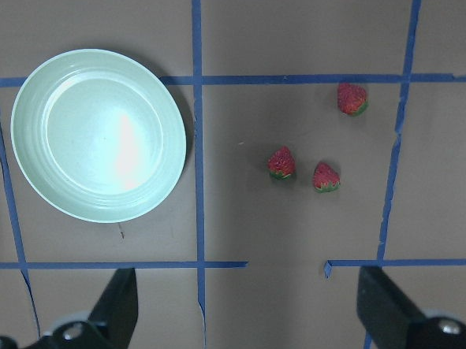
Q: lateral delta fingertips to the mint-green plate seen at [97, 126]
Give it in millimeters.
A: It's 161 millimeters left.
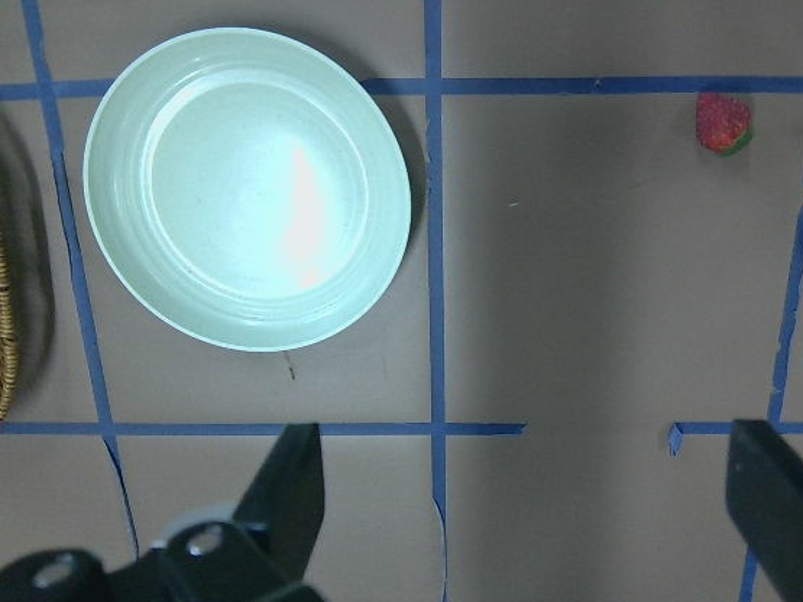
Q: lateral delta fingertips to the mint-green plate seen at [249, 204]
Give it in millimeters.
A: It's 160 millimeters left.
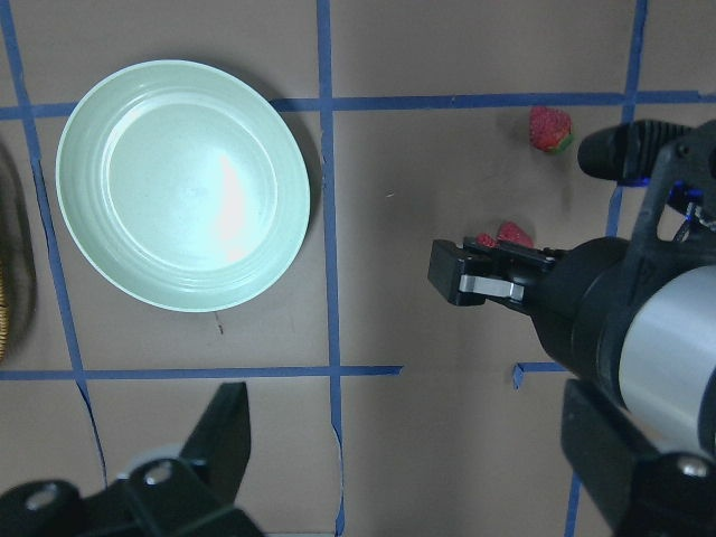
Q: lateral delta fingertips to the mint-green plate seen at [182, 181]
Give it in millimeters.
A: It's 167 millimeters left.
